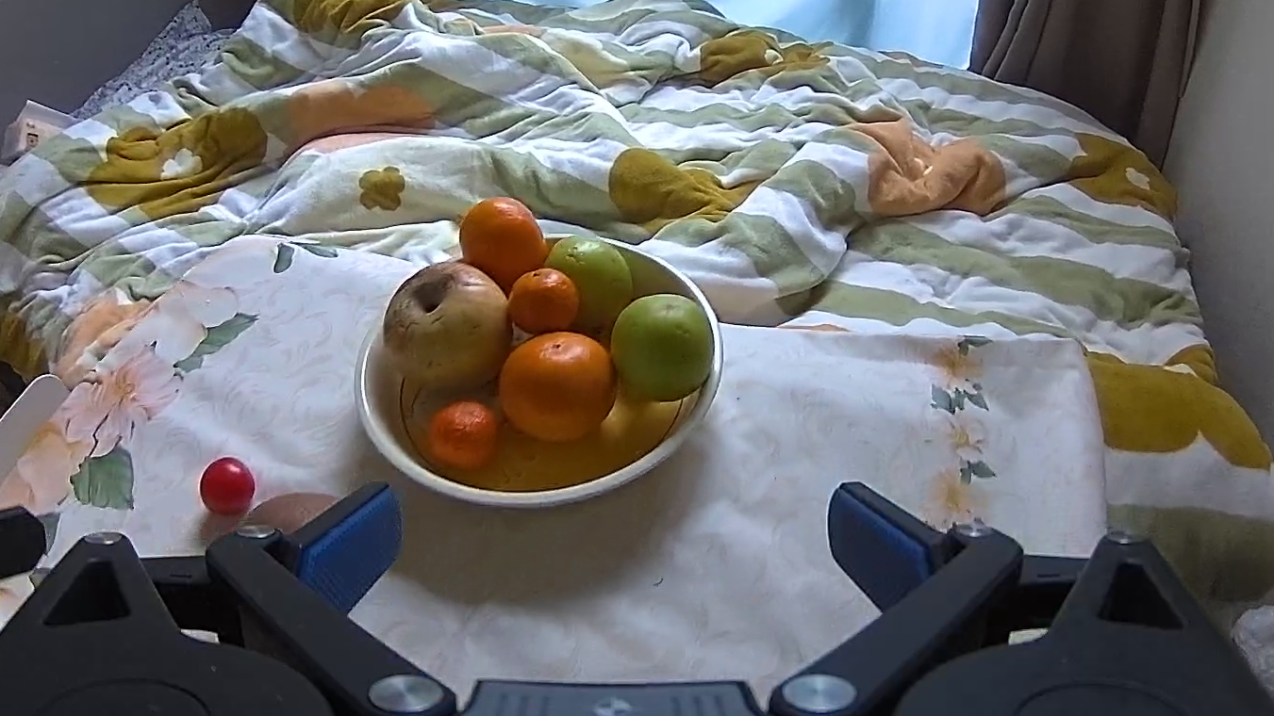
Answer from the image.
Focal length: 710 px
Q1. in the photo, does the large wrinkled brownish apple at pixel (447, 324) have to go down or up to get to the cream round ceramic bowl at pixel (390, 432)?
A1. down

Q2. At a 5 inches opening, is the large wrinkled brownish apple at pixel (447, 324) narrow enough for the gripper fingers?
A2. yes

